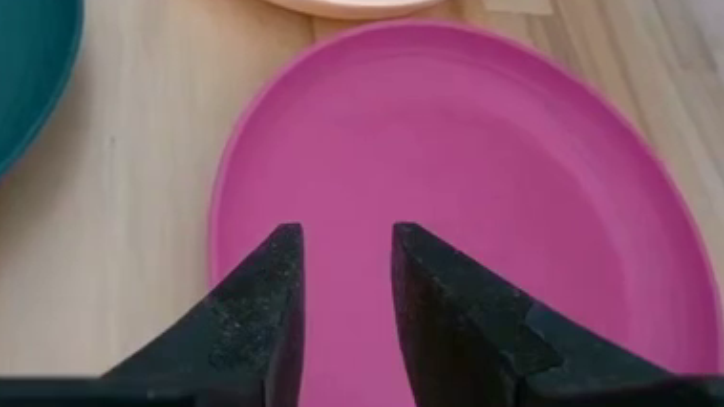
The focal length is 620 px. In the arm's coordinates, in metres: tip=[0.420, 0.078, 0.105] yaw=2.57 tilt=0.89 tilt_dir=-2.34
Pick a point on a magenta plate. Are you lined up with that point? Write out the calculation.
Magenta plate: at (491, 222)
Going straight down, the gripper lands at: (250, 360)
Gap right in the picture ≈ 0.096 m
Gap up in the picture ≈ 0.056 m
Picture right, in the arm's axes = (cos(yaw), sin(yaw)) = (cos(2.57), sin(2.57)) = (-0.841, 0.541)
Picture up, in the arm's axes = (-sin(yaw), cos(yaw)) = (-0.541, -0.841)
Move = gap right × picture right + gap up × picture up = 0.096 × (-0.841, 0.541) + 0.056 × (-0.541, -0.841) = (-0.111, 0.005) m
New position = tip + move = (0.420, 0.078) + (-0.111, 0.005) = (0.309, 0.083) m
Distance to move = √((-0.111)² + 0.005²) = 0.111 m
Lined up (within 0.02 m)? 0.111 ≥ 0.02, so no
